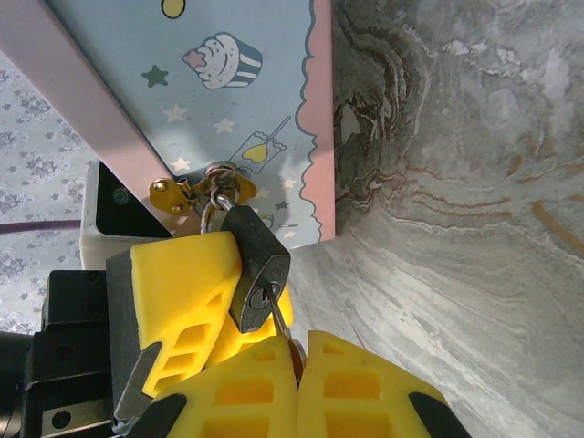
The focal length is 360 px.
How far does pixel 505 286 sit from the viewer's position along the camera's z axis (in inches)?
3.58

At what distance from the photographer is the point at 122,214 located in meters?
0.177

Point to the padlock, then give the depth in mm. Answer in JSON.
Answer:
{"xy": [258, 265], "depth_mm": 103}

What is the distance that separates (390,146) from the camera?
5.44 inches

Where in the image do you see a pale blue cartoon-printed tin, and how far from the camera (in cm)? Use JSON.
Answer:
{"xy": [213, 100], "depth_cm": 10.6}

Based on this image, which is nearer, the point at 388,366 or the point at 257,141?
the point at 388,366

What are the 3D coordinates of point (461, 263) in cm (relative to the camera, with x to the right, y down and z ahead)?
(5.0, 1.3, 10.6)

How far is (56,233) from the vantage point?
25.33 inches

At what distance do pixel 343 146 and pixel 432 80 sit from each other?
0.075 meters

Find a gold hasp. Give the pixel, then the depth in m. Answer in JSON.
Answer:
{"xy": [191, 193], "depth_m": 0.132}

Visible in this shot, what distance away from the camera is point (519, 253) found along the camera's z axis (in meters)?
0.086

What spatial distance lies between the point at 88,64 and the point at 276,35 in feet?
0.159

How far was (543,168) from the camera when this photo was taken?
77mm

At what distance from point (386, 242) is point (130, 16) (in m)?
0.117

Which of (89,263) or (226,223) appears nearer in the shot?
(226,223)

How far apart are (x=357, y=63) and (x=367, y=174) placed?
0.161ft

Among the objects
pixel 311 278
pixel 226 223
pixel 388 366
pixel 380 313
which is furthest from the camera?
pixel 311 278

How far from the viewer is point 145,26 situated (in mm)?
86

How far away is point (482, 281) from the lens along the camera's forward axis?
0.099 m

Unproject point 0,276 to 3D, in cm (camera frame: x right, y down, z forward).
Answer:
(-51.3, 10.1, 61.8)

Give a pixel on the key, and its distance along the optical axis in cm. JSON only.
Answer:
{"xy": [279, 316], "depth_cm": 11.0}
